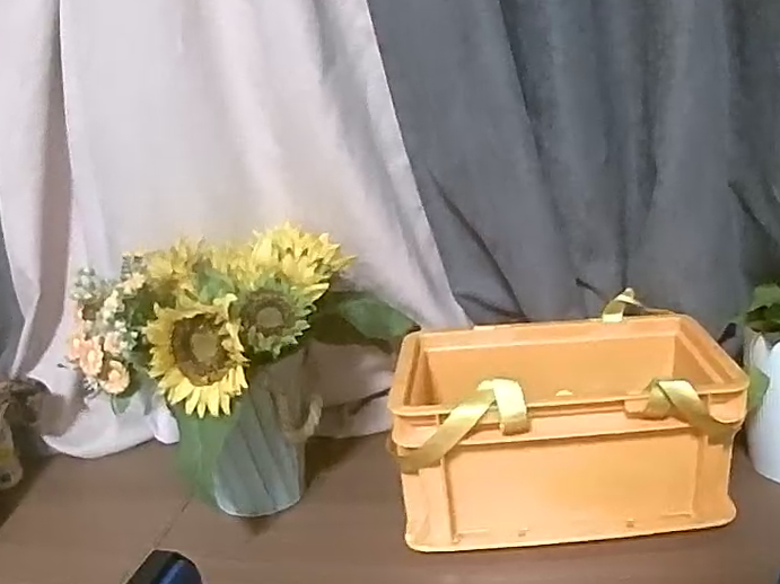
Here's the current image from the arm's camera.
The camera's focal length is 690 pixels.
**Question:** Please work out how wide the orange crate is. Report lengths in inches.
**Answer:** Approx. 11.1 inches.

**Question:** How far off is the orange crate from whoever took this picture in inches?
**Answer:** Approx. 21.2 inches.

